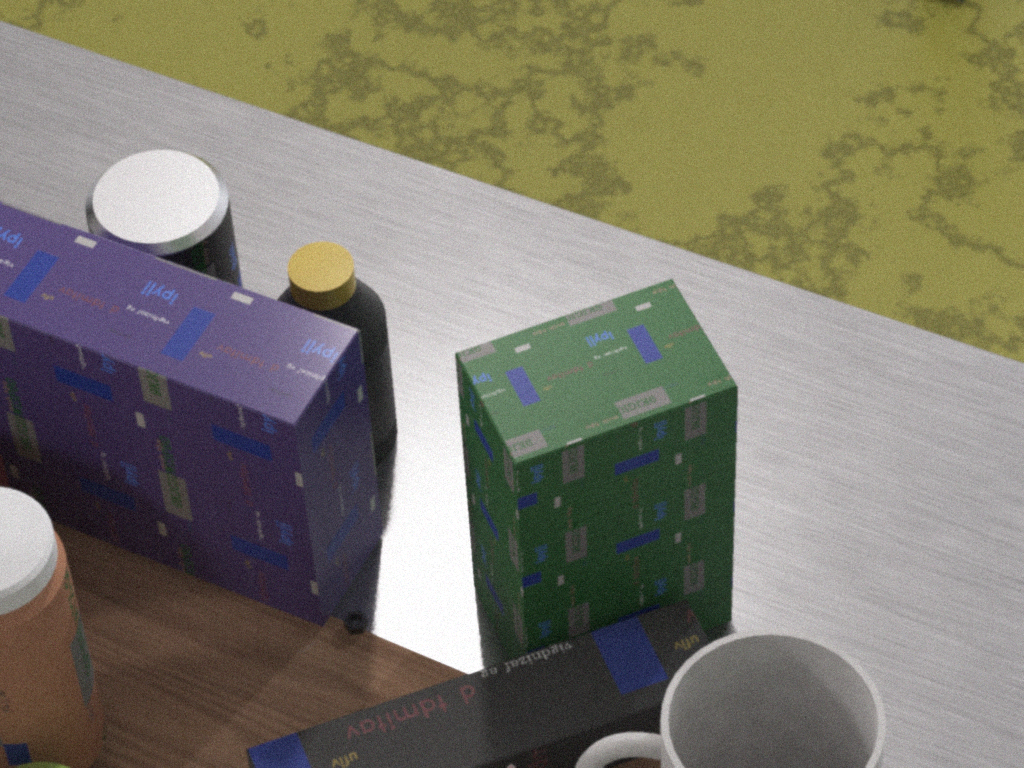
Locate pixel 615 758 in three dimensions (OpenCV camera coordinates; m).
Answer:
(0.042, 0.153, 1.319)

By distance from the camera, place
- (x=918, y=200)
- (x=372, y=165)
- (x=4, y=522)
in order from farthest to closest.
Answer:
(x=918, y=200) → (x=372, y=165) → (x=4, y=522)

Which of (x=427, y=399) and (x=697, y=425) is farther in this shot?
(x=427, y=399)

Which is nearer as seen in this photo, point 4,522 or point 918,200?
point 4,522

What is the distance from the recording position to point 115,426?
1.42 meters

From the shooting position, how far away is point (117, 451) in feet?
4.72

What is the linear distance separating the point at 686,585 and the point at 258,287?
11.89 inches

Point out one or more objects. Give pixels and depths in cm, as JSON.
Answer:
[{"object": "box", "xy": [599, 469], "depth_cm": 133.9}]

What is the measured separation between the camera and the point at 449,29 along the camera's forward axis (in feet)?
9.86

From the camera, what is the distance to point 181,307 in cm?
140.0

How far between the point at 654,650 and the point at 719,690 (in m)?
0.06

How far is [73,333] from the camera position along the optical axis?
1393mm

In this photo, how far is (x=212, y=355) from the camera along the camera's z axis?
1.38 m

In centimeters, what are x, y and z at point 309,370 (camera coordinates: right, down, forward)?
(-8.6, -0.6, 137.5)

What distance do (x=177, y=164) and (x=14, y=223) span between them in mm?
93

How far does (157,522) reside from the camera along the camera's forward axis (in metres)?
1.47

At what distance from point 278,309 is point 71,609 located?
6.25 inches

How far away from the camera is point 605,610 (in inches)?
55.82
